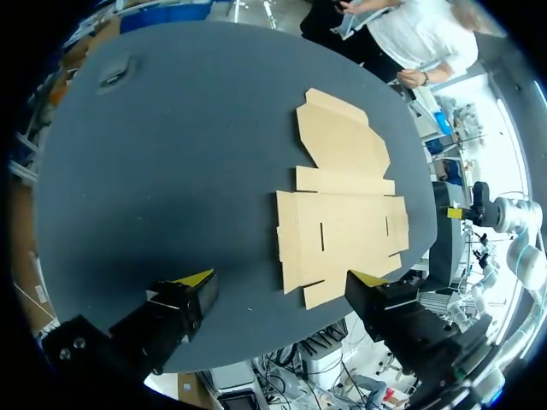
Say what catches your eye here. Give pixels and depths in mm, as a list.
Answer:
- flat box (342, 227): 294 mm

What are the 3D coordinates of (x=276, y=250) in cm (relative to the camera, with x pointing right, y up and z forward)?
(-0.7, -5.3, 23.9)

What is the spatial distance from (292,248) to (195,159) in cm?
17.7

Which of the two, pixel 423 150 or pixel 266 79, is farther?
pixel 423 150

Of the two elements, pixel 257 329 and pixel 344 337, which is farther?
pixel 344 337

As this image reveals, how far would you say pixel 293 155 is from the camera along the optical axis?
0.266m

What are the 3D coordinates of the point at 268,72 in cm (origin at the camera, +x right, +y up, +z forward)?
(-2.4, 26.5, 26.6)

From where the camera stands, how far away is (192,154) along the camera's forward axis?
202mm

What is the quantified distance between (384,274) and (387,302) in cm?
35.4

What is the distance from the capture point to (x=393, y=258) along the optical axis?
1.181ft

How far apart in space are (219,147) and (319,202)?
169 mm

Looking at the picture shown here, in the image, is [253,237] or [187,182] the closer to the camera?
[187,182]

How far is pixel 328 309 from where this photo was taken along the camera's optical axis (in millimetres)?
267

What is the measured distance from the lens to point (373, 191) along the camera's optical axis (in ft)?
1.132

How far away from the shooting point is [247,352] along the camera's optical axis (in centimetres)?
20.0

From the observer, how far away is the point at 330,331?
1040 millimetres

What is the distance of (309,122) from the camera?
28.5 cm

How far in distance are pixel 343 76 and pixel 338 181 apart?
0.336 m
